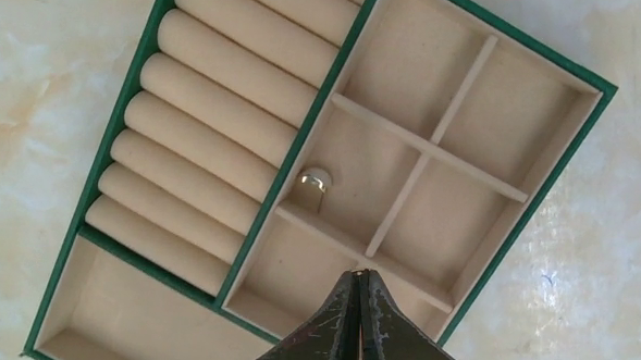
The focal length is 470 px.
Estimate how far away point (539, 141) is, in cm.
18.2
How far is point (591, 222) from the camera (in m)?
0.19
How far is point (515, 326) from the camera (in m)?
0.21
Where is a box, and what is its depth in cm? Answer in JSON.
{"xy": [348, 125], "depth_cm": 18.7}
